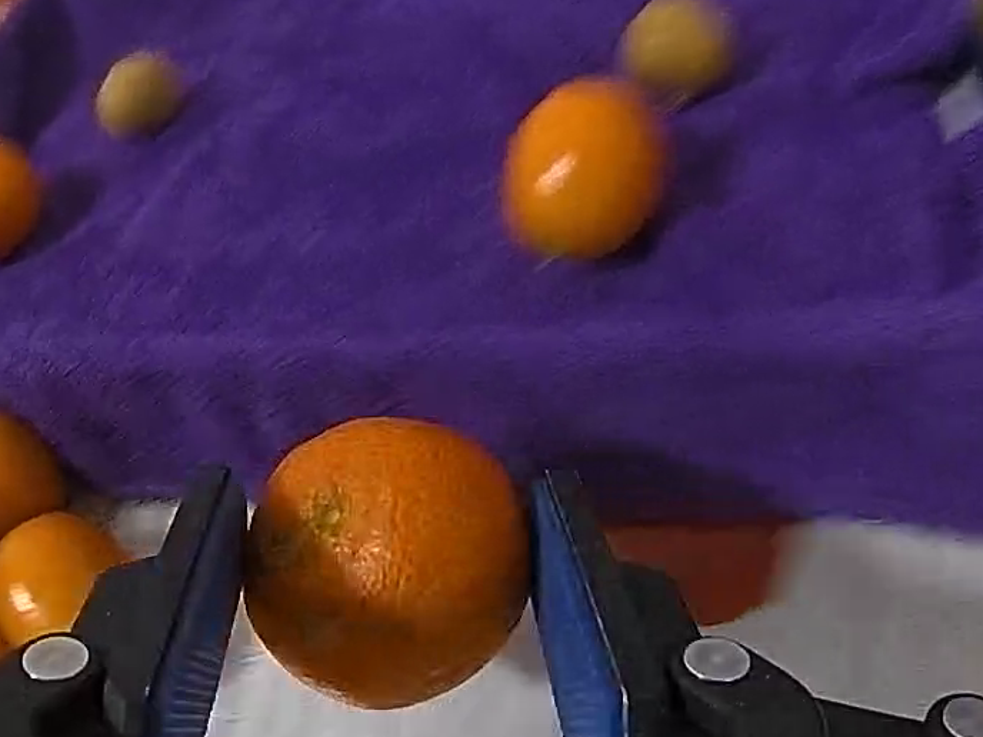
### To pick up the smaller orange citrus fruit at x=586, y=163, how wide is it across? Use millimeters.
33 mm

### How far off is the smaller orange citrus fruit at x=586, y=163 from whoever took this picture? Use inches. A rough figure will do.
7 in

